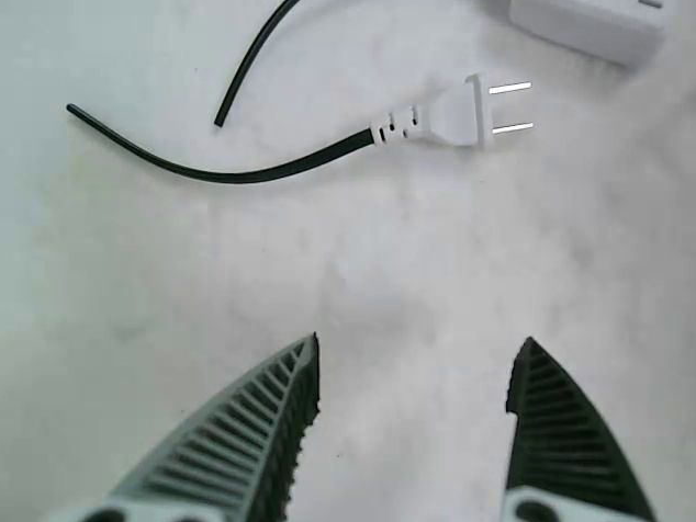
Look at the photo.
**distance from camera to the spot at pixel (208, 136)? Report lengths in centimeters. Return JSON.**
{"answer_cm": 16.4}

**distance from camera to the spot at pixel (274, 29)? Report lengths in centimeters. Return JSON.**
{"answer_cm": 16.6}

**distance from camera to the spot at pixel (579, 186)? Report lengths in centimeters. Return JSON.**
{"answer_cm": 15.1}

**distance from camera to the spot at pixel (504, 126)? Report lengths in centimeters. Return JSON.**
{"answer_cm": 15.5}

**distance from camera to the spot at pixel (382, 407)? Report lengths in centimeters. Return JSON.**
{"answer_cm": 15.2}

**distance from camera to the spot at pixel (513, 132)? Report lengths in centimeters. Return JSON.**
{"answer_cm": 15.5}

